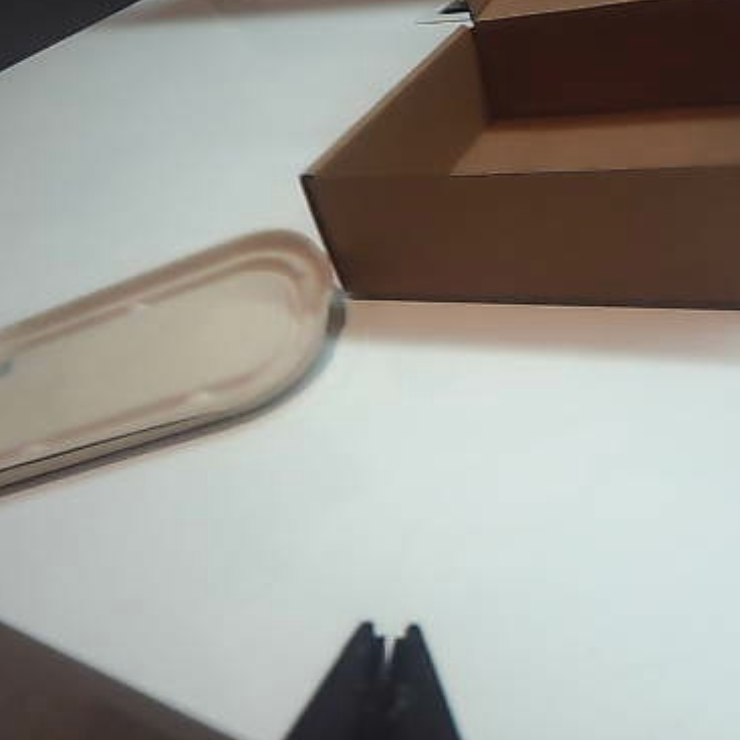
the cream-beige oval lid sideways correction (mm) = 154 to the left
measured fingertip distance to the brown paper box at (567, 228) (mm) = 266
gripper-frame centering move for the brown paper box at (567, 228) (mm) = 38 to the right; 76 down
